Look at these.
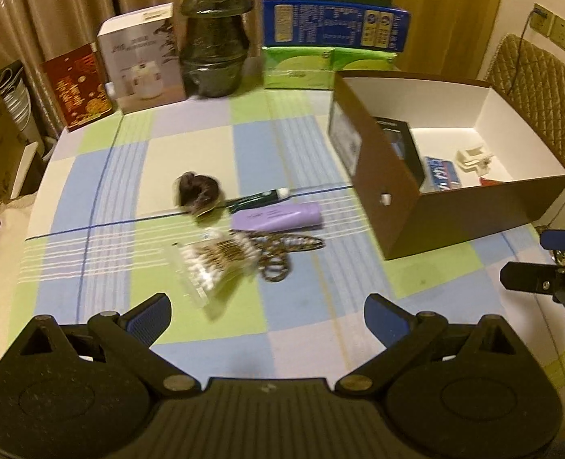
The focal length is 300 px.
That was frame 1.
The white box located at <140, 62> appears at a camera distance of 17.2 inches.
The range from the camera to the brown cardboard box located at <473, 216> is 12.1 inches.
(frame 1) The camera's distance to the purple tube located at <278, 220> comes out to 14.1 inches.
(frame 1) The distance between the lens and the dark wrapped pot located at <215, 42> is 17.4 inches.
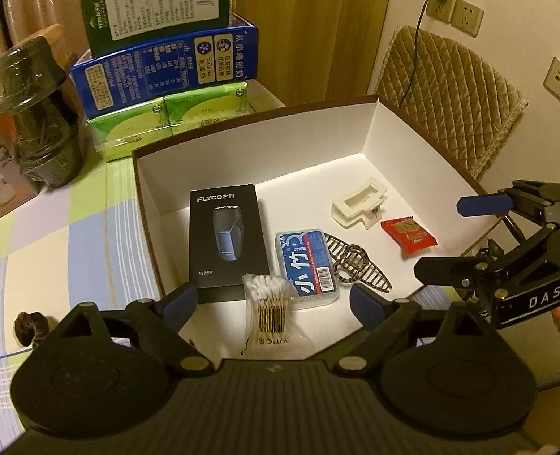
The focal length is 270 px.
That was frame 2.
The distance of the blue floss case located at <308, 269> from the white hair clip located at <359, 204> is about 5.0 inches.
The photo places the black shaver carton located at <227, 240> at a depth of 10.7 inches.
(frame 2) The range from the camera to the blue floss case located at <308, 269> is 10.9 inches.
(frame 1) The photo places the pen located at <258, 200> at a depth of 15.3 inches.
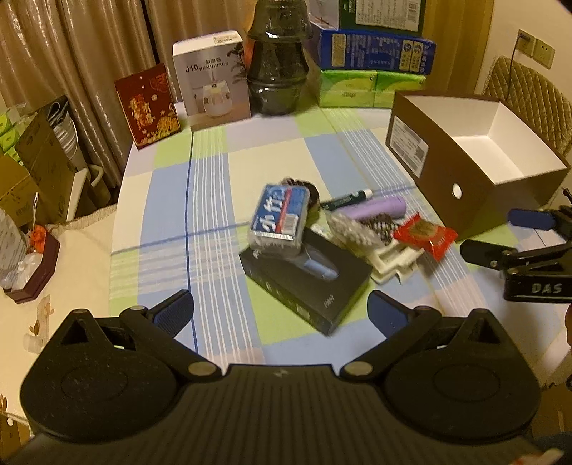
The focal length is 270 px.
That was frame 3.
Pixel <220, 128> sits 20.7 inches from the camera.
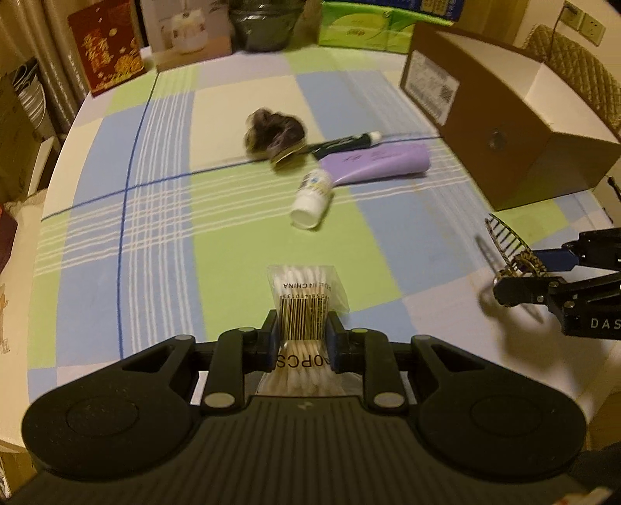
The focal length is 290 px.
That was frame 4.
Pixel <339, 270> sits 8.8 inches from the camera.
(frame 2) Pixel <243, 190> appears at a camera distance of 12.4 inches.
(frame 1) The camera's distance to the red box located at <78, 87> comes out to 16.4 inches.
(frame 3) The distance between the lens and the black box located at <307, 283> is 10.3 inches.
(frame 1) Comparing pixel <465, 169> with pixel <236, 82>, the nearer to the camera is pixel <465, 169>.
